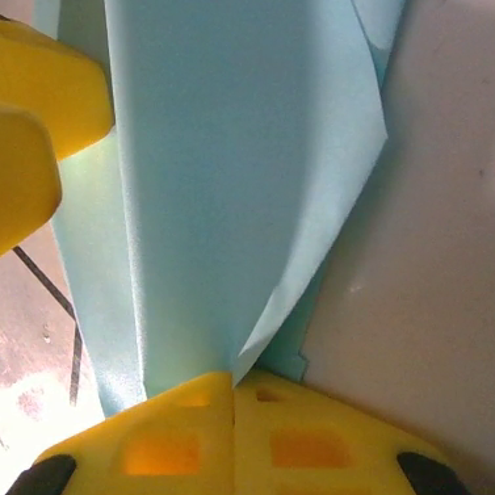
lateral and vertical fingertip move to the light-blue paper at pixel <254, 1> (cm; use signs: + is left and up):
[0, 7]
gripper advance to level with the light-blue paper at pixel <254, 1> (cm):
1
